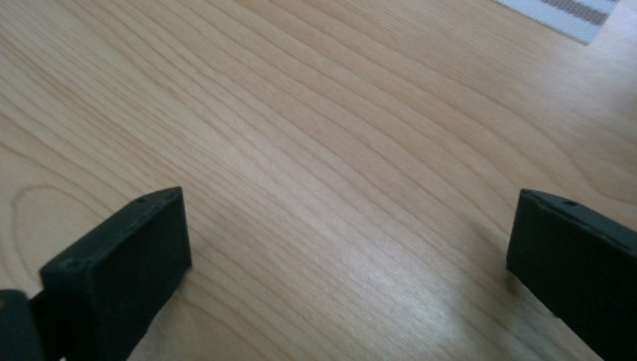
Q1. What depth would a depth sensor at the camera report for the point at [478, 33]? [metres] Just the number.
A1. 0.145

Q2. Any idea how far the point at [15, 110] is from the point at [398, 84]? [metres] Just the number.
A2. 0.144

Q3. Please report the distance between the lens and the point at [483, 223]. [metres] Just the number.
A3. 0.106

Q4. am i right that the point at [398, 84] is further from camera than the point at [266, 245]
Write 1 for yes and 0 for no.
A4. 1

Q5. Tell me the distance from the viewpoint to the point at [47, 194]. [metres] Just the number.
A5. 0.105

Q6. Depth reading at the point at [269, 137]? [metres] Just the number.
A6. 0.118

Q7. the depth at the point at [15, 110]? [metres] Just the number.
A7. 0.119

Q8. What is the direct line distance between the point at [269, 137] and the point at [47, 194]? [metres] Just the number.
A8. 0.074

